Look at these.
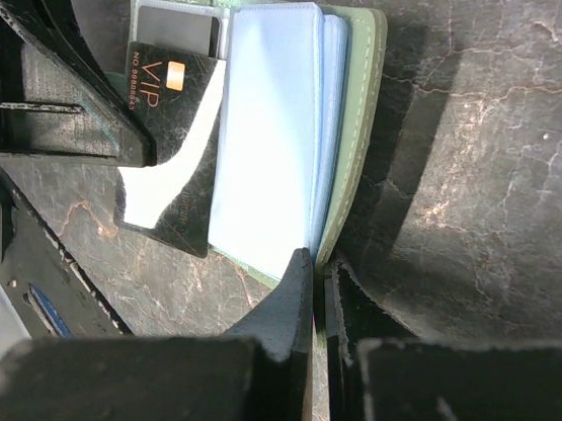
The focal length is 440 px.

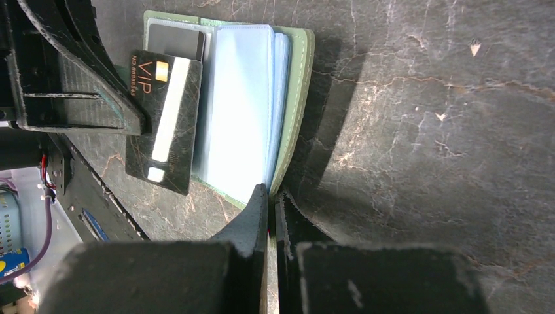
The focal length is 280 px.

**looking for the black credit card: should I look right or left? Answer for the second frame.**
left

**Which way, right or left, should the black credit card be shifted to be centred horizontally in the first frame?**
right

